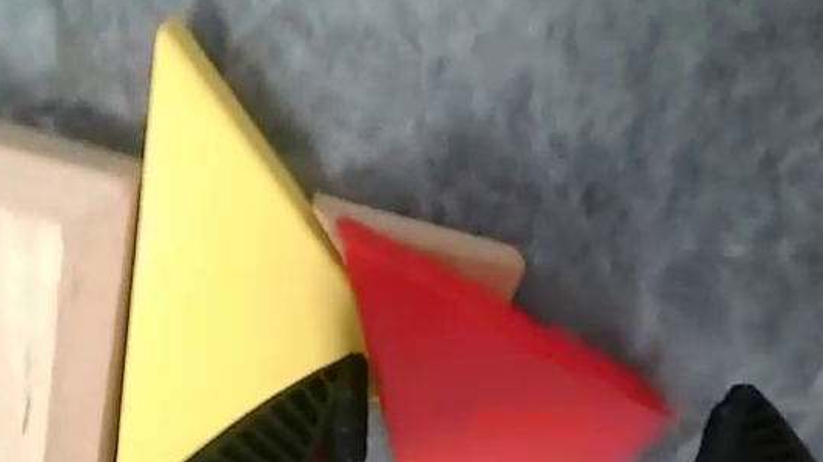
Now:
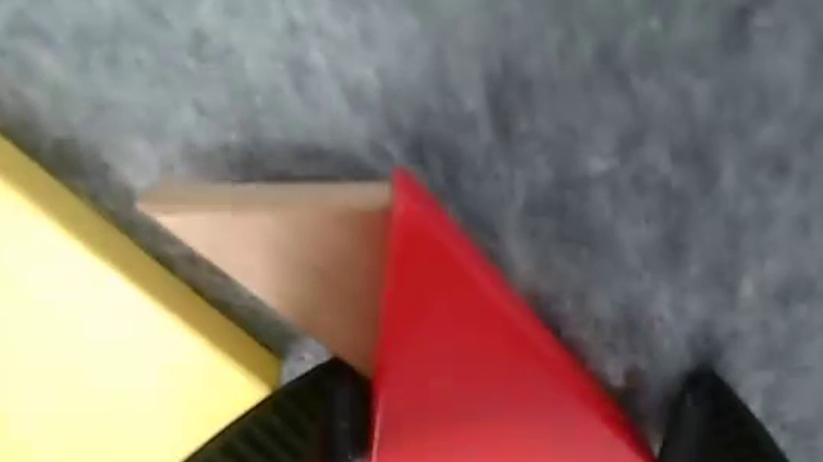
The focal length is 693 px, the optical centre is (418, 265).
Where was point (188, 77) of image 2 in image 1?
[417, 92]
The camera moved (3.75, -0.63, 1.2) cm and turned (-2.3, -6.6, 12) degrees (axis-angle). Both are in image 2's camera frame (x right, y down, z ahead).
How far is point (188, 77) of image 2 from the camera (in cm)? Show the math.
Same point in image 1: (417, 92)
Lens distortion: small
Without the rotation = (417, 92) rotated by (2.3, 6.6, -12) degrees = (457, 57)
Shift in x = 457 - 188 = 269 px
Pixels from centre = 457 - 418 = 39 px
Depth = (focal length * move right - pixels from centre * move ahead) / shift = (693 * 3.75 - 39 * 1.2) / 269 = (2598.75 - 46.8) / 269 = 2551.95 / 269 = 9.5 cm
